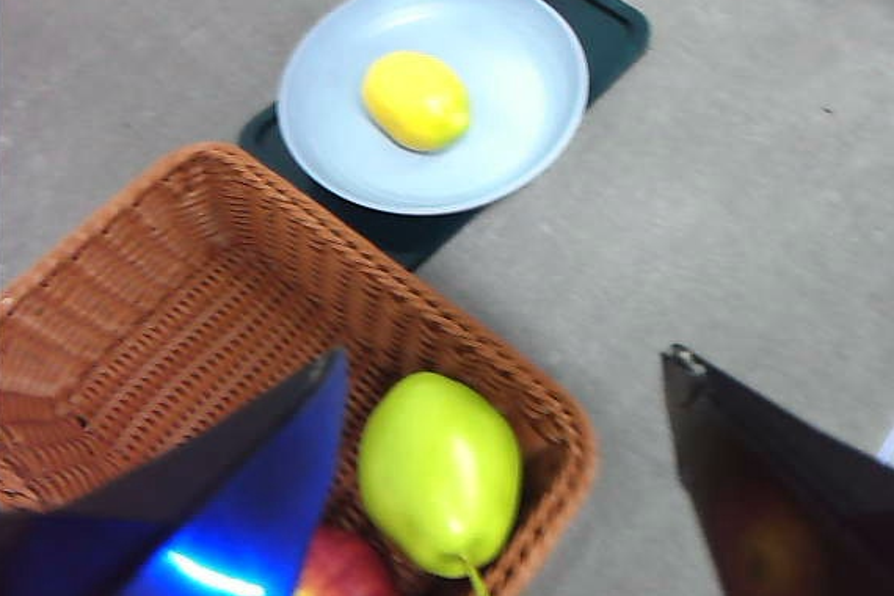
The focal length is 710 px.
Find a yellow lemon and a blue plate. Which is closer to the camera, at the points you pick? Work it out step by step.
Yellow lemon: at (413, 102), depth ≈ 43.1 cm
Blue plate: at (526, 85), depth ≈ 48.8 cm
Depths: 43.1 < 48.8
Closer to the camera: yellow lemon
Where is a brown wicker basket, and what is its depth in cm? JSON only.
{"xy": [182, 290], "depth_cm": 42.5}
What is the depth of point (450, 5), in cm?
51.8
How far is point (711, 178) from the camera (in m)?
0.45
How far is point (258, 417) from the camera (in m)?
0.09
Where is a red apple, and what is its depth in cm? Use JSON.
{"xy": [345, 573], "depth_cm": 5.5}
